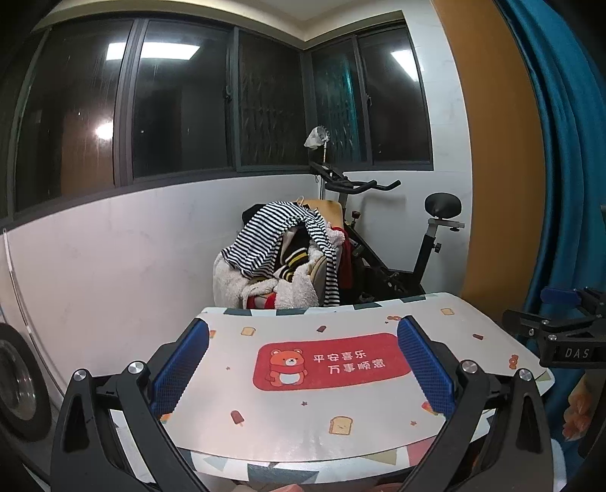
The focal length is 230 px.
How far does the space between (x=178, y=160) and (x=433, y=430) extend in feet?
5.10

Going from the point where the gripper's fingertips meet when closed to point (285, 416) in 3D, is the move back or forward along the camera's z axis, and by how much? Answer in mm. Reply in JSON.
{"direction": "forward", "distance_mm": 243}

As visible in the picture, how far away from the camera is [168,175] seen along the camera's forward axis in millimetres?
1110

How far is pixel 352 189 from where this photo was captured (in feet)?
3.63

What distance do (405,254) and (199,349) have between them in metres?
1.55

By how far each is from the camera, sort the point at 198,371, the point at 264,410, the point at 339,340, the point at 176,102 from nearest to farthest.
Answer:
1. the point at 264,410
2. the point at 198,371
3. the point at 339,340
4. the point at 176,102

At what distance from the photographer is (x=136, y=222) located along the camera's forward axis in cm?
89.1

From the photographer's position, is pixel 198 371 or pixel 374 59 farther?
pixel 374 59

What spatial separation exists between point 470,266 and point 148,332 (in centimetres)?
150.5

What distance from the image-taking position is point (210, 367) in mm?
508

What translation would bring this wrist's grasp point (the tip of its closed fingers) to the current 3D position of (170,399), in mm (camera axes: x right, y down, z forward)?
(-49, 21, -66)

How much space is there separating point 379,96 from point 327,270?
4.481 ft

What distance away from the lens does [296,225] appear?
106.0 cm

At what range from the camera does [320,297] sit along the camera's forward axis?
957mm

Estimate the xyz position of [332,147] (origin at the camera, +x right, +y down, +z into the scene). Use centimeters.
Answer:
(26.6, -89.3, 185.0)

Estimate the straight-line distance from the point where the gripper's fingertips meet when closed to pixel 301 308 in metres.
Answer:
0.70

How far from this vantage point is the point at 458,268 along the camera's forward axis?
1209 mm

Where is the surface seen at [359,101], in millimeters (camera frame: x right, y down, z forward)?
(470, -1216, 1572)

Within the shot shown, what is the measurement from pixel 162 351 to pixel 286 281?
0.94m

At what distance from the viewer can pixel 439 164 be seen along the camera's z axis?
3.799 feet

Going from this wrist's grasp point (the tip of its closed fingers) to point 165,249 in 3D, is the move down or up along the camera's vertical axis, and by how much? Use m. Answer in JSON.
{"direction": "up", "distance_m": 0.043}

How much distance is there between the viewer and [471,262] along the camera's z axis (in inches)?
27.59

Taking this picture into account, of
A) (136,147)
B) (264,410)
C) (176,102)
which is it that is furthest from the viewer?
(176,102)

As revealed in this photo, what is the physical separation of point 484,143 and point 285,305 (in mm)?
993

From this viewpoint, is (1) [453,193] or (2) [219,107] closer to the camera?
(1) [453,193]

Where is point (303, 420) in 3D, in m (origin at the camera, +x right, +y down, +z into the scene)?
(0.004, 0.324, 0.362)

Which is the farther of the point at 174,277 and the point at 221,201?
the point at 221,201
